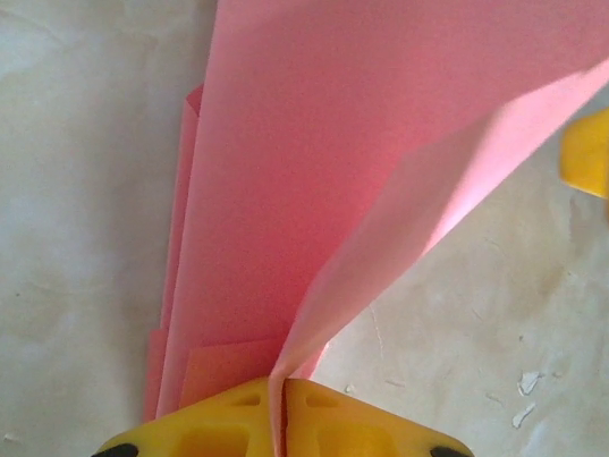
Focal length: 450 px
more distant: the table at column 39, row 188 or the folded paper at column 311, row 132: The folded paper.
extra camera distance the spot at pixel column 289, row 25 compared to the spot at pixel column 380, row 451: 25 mm.
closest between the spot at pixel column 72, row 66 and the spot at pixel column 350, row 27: The spot at pixel column 72, row 66.
